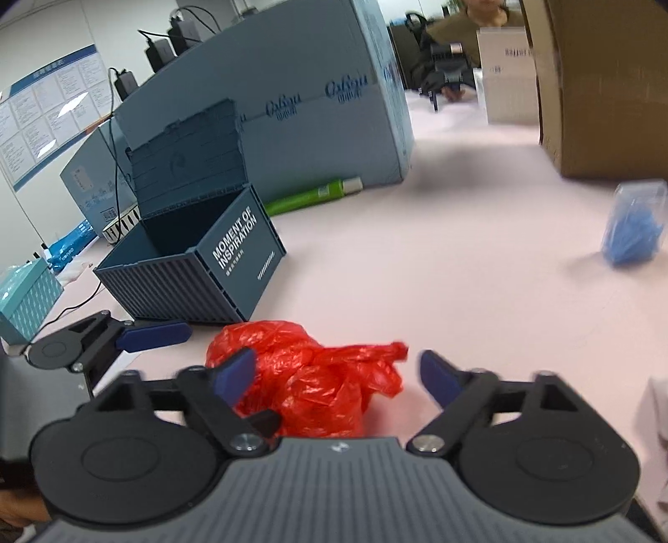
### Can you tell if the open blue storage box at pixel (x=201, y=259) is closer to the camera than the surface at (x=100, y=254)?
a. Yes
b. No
a. Yes

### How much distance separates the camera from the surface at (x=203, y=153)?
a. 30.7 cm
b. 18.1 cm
a. 30.7 cm

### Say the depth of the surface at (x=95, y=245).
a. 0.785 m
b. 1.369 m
a. 0.785 m

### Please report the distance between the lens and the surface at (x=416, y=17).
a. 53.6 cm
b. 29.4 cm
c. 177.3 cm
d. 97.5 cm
c. 177.3 cm

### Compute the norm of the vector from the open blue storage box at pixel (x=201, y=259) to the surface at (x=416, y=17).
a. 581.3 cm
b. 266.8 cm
b. 266.8 cm

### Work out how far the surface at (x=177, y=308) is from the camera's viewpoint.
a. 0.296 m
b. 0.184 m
a. 0.296 m

